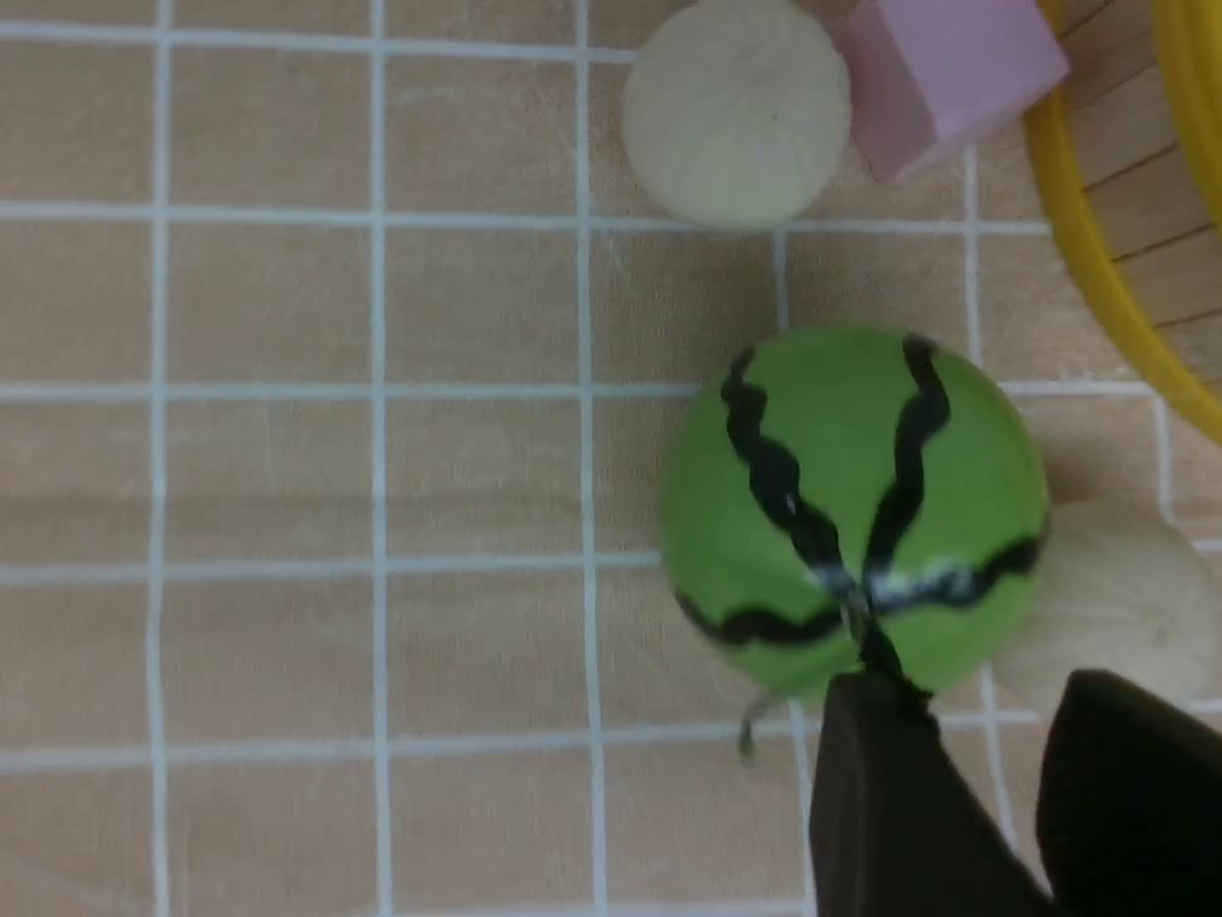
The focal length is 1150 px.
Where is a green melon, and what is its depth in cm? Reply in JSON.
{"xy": [857, 479], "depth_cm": 20.0}
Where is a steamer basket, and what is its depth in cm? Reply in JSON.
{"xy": [1184, 131], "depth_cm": 23.2}
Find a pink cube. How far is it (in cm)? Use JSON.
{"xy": [959, 61], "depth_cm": 24.5}
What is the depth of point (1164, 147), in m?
0.242
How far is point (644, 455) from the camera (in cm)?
26.8
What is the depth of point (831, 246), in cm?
27.8
